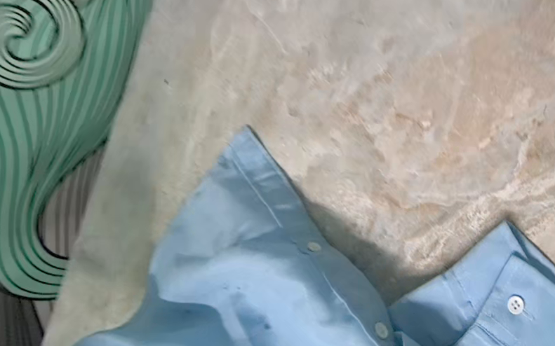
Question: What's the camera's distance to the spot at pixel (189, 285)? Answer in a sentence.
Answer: The camera sees the spot at pixel (189, 285) at a depth of 19 inches.

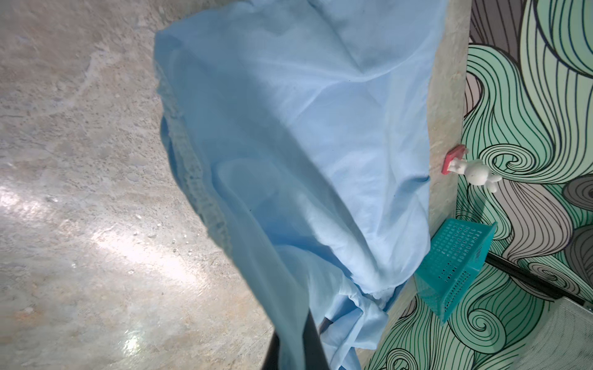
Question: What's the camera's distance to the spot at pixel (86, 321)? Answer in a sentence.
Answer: The camera sees the spot at pixel (86, 321) at a depth of 6 inches.

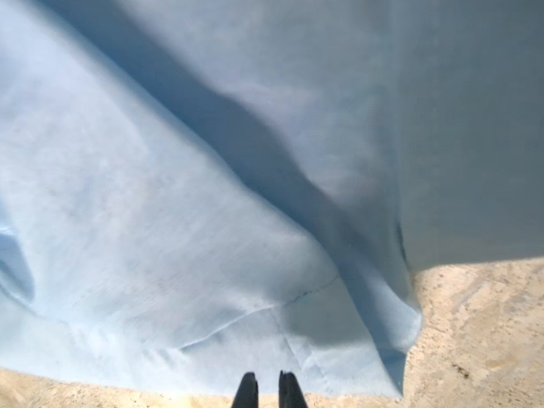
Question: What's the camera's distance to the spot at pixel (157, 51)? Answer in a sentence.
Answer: The camera sees the spot at pixel (157, 51) at a depth of 3 inches.

